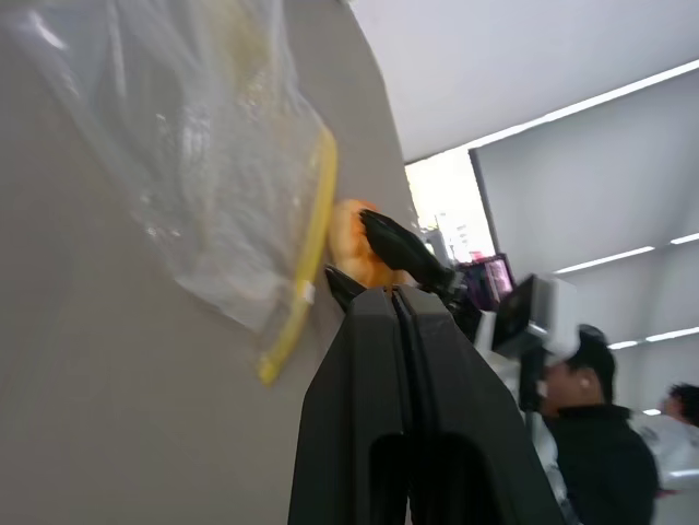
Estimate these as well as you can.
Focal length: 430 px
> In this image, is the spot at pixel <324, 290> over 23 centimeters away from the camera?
yep
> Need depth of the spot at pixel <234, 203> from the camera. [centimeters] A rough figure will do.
Maybe 25 centimeters.
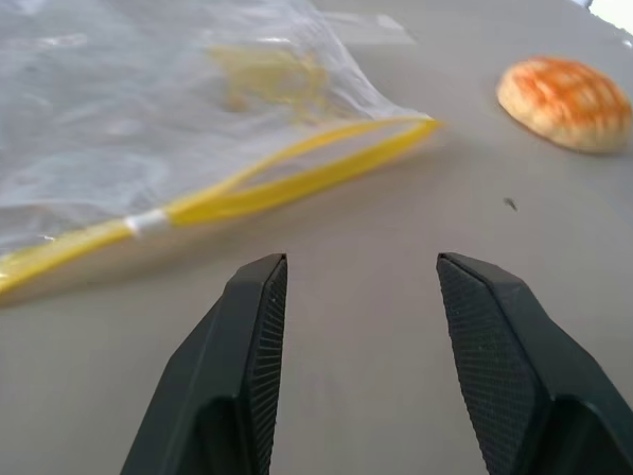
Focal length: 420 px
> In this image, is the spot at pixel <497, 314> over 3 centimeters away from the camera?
yep
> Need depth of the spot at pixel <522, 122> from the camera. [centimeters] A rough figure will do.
Maybe 35 centimeters.
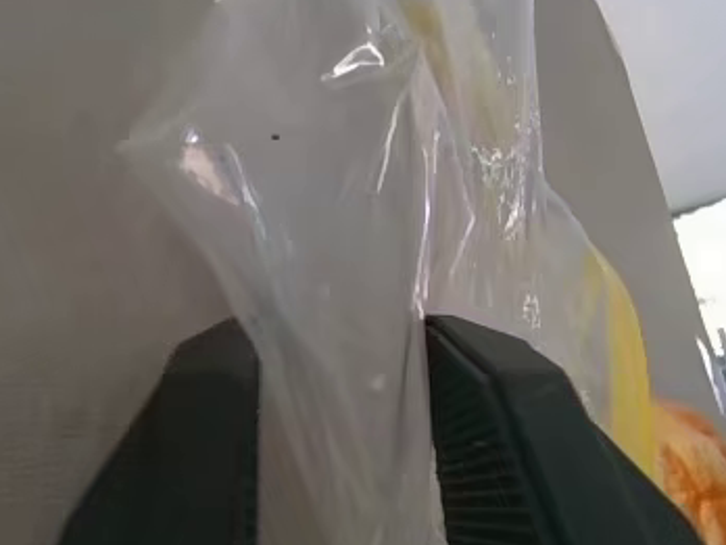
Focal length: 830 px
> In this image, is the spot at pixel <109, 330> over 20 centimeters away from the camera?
nope
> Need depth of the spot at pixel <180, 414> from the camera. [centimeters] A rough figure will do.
Maybe 7 centimeters.
